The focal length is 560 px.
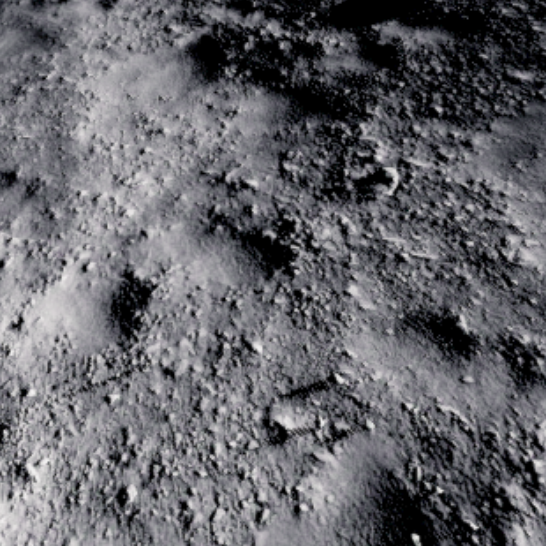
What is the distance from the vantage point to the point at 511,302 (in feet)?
11.3

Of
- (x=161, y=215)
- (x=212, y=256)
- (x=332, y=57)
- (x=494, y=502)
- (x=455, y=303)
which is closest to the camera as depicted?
(x=494, y=502)

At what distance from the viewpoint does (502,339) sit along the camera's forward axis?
3256 millimetres

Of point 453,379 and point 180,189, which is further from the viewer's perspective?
point 180,189

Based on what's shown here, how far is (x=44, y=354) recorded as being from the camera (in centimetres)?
347

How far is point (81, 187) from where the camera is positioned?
15.9 feet

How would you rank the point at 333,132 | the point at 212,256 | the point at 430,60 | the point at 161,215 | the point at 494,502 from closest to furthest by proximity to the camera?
the point at 494,502
the point at 212,256
the point at 161,215
the point at 333,132
the point at 430,60

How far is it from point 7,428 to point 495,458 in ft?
8.30

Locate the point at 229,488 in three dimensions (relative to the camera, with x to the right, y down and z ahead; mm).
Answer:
(-221, 1044, 2736)

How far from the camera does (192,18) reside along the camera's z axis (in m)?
7.26

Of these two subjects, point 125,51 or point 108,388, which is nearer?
point 108,388

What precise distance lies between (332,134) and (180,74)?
2156 mm

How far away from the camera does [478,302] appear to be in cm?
347

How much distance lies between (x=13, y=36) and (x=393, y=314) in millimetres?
6806

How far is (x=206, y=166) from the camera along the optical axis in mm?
4994

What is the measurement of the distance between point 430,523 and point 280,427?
82 centimetres

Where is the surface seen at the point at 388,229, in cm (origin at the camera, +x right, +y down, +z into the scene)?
(79, -30, 405)

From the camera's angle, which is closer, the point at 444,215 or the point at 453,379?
the point at 453,379

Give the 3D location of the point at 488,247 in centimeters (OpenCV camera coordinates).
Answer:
(137, -17, 380)

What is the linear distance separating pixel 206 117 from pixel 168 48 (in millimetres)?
1702

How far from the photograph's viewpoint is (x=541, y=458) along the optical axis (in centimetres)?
273

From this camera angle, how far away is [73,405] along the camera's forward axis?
3190mm

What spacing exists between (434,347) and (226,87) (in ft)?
12.8
